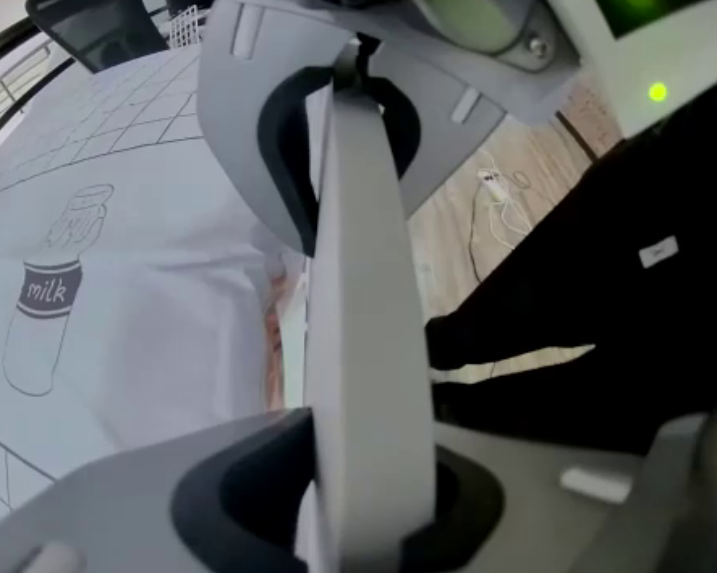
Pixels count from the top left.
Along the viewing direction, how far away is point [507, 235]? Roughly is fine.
124 centimetres
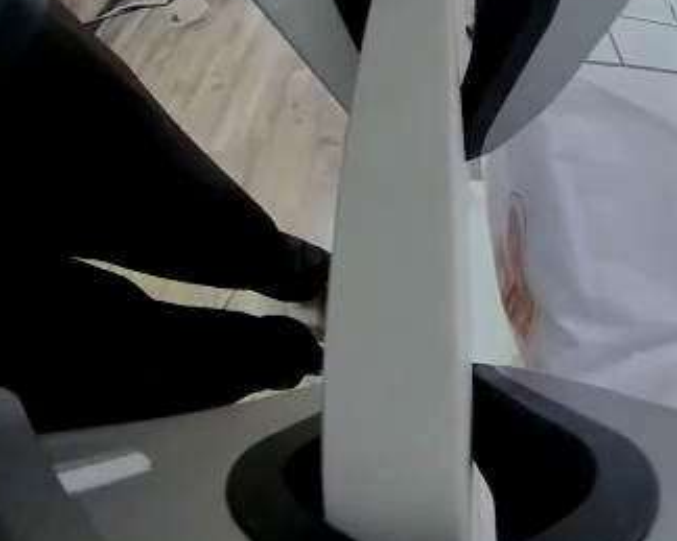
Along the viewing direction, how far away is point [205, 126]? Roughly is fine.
123 centimetres
